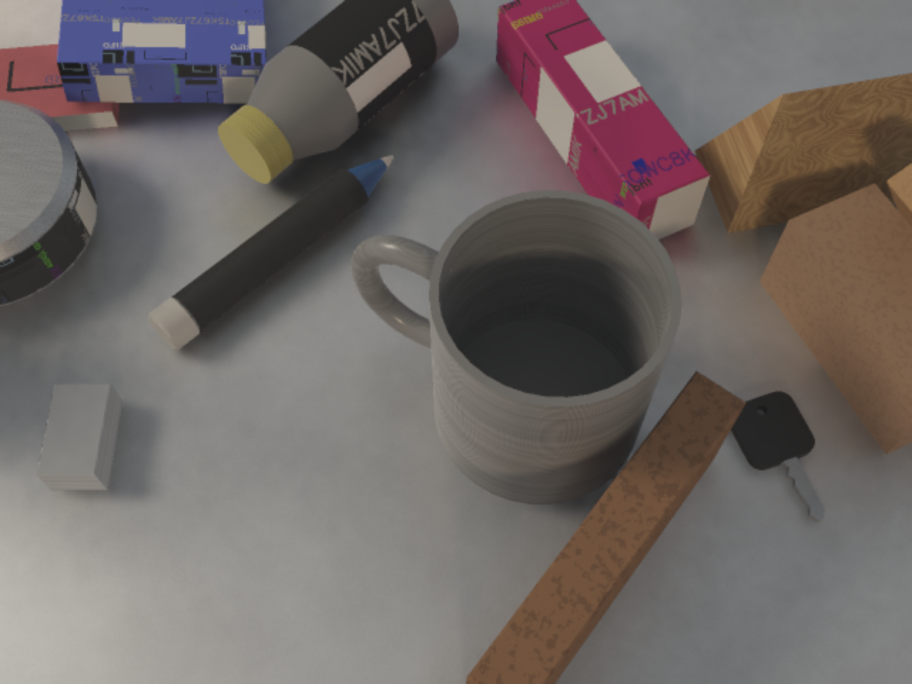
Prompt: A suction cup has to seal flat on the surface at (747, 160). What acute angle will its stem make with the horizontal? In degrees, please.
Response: 0

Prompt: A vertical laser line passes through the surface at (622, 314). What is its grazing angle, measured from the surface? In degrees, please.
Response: 0

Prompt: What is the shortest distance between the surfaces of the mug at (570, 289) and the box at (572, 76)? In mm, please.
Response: 41

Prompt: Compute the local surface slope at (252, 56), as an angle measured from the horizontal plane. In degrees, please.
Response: 8

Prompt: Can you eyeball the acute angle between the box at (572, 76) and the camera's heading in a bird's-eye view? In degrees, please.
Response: 26

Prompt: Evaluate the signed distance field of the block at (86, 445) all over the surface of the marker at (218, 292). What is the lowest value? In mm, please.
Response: 27

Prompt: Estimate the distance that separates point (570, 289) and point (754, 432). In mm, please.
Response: 87

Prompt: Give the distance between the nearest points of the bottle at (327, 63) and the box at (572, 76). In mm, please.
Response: 17

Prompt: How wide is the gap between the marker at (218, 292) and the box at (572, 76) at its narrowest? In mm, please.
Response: 68

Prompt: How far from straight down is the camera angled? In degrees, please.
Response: 29

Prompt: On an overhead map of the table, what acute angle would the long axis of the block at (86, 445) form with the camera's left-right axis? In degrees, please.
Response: 90

